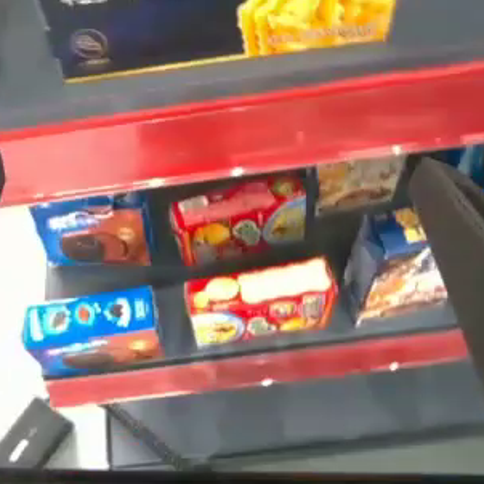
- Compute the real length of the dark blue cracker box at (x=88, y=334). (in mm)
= 136
